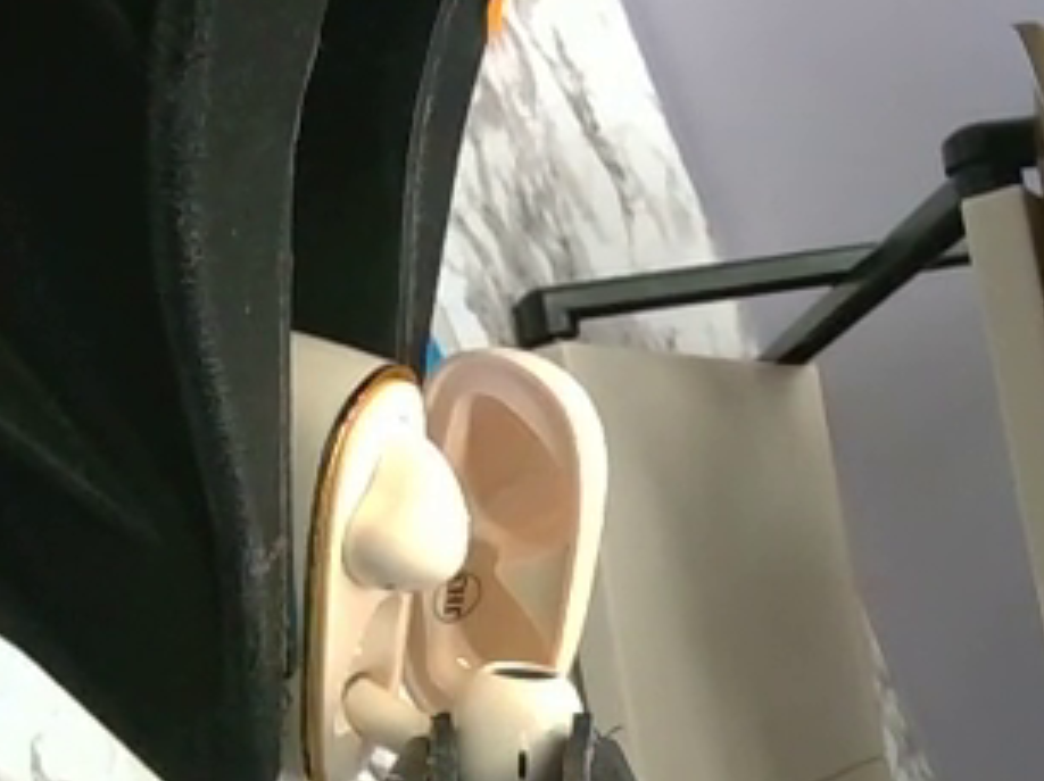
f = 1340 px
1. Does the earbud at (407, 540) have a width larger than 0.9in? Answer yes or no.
No.
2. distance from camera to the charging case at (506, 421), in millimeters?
I'd estimate 148mm.
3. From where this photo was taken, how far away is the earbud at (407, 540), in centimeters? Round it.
13cm, roughly.
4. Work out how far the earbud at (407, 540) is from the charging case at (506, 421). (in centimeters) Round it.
Around 2cm, point to point.
